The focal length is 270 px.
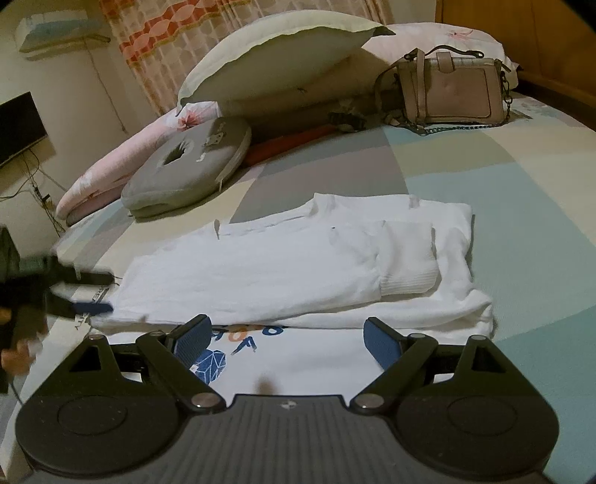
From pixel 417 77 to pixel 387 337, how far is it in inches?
19.96

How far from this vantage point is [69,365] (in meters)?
0.059

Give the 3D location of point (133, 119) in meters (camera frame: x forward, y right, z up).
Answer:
(2.248, -1.557, 1.375)

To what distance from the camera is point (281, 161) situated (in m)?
0.511

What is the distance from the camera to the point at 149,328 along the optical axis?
0.268 m

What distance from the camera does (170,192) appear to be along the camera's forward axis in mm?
488

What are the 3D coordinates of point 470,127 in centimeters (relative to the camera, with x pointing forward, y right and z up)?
(37.0, 32.0, 22.4)

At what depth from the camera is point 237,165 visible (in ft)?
1.728

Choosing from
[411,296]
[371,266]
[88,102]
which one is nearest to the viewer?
[411,296]

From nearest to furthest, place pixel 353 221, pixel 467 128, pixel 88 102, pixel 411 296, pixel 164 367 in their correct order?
pixel 164 367 → pixel 411 296 → pixel 353 221 → pixel 467 128 → pixel 88 102

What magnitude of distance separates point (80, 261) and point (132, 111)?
8.083 feet

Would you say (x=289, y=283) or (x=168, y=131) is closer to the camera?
(x=289, y=283)

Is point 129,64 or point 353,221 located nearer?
point 353,221

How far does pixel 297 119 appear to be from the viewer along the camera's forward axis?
1.999 ft

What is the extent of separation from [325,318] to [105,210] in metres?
1.037

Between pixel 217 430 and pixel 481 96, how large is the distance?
1.860ft

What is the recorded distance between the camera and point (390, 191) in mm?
304

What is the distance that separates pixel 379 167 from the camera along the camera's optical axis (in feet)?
1.179

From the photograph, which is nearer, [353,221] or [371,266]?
[371,266]

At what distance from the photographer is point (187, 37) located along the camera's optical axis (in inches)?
68.41

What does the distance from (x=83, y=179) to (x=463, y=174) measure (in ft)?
4.163

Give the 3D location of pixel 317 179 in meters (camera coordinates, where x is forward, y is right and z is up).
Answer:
(0.395, 0.043, 0.111)

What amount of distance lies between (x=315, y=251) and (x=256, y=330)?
8.7cm
